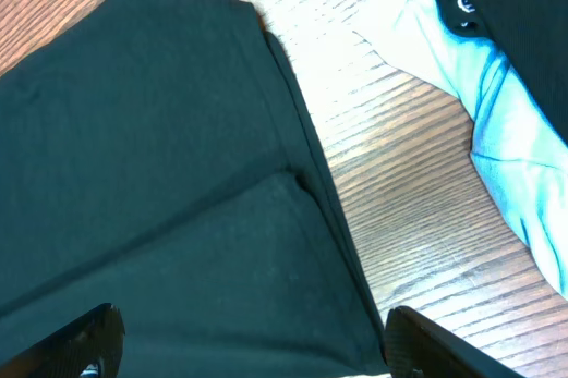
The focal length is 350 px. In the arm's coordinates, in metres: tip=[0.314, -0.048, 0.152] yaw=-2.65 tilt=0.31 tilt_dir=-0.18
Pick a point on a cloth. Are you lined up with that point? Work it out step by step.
Cloth: pixel (547, 197)
Going straight down, the gripper lands at: (310, 192)
Offset right in the picture ≈ 0.132 m
Offset up in the picture ≈ 0.010 m
Picture right, in the arm's axes = (cos(yaw), sin(yaw)) = (cos(-2.65), sin(-2.65)) = (-0.882, -0.472)
Picture up, in the arm's axes = (-sin(yaw), cos(yaw)) = (0.472, -0.882)
Move = offset right × picture right + offset up × picture up = 0.132 × (-0.882, -0.472) + 0.010 × (0.472, -0.882) = (-0.112, -0.071) m
New position = tip + move = (0.314, -0.048) + (-0.112, -0.071) = (0.202, -0.119) m
Distance to move = √((-0.112)² + (-0.071)²) = 0.133 m
Lined up (within 0.02 m)? 0.133 ≥ 0.02, so no
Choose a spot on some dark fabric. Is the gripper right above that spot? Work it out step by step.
Dark fabric: pixel (139, 123)
Going straight down, the gripper lands at: (310, 192)
Offset right in the picture ≈ -0.132 m
Offset up in the picture ≈ 0.044 m
Picture right, in the arm's axes = (cos(yaw), sin(yaw)) = (cos(-2.65), sin(-2.65)) = (-0.882, -0.472)
Picture up, in the arm's axes = (-sin(yaw), cos(yaw)) = (0.472, -0.882)
Move = offset right × picture right + offset up × picture up = -0.132 × (-0.882, -0.472) + 0.044 × (0.472, -0.882) = (0.137, 0.023) m
New position = tip + move = (0.314, -0.048) + (0.137, 0.023) = (0.451, -0.025) m
Distance to move = √(0.137² + 0.023²) = 0.139 m
Lined up (within 0.02 m)? 0.139 ≥ 0.02, so no
